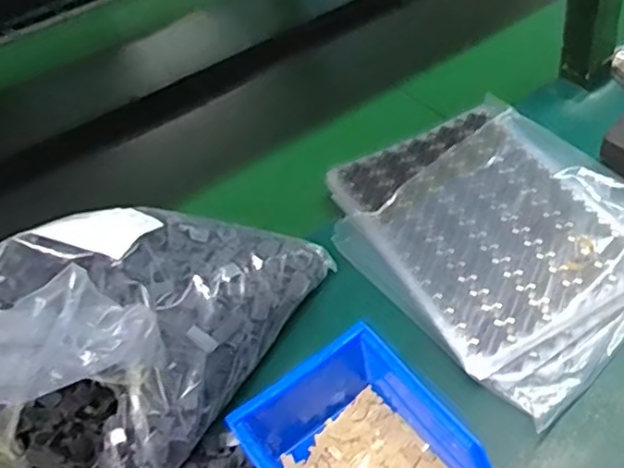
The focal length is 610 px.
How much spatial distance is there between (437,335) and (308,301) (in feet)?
0.389

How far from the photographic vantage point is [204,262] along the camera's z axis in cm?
45.8

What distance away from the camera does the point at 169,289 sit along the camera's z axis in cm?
43.7

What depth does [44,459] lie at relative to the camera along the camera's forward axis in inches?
16.32

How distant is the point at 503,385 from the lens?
0.424 meters

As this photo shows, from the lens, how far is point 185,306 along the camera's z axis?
432 millimetres

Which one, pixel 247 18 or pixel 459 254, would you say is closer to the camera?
pixel 459 254

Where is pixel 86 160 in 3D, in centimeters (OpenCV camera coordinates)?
(-25.2, -8.3, 76.5)

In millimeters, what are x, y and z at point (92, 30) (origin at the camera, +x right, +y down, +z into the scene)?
(-326, -310, 1027)

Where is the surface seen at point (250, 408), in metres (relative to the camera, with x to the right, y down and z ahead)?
(-0.036, 0.108, 0.384)

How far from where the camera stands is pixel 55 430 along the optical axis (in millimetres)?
434

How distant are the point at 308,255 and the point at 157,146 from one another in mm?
340

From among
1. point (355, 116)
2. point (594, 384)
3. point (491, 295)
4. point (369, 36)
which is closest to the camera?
point (594, 384)

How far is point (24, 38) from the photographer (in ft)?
3.281

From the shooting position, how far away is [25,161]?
76.6cm

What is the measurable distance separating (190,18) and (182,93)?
0.186m

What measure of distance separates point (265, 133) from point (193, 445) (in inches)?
17.33

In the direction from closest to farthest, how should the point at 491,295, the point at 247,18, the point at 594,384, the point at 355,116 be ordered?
the point at 594,384 < the point at 491,295 < the point at 355,116 < the point at 247,18

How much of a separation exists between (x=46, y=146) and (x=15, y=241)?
1.239 feet

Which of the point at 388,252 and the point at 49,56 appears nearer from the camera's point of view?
the point at 388,252

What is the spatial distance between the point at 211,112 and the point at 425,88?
0.267 meters

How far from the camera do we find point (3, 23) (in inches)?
39.11

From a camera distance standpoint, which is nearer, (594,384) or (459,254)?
(594,384)
